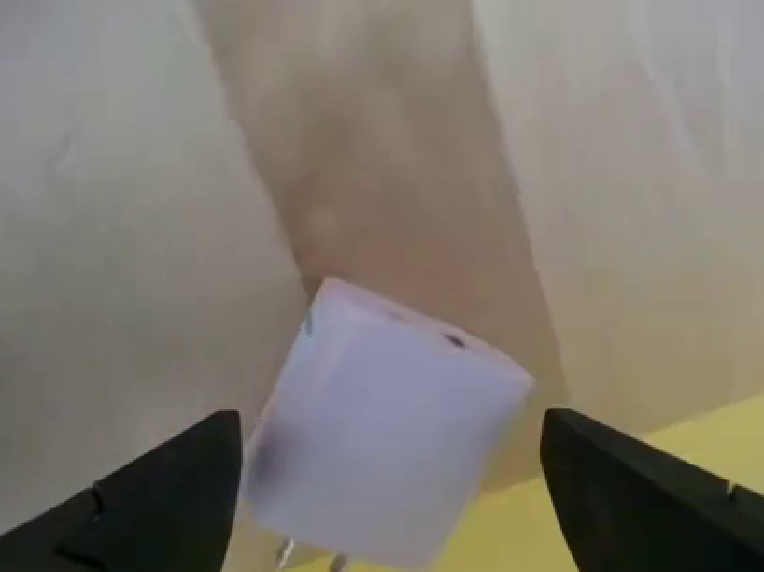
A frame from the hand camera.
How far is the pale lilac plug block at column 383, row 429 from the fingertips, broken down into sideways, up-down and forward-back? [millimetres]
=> 4 millimeters to the left, 6 millimeters up and 6 millimeters back in the hand's frame.
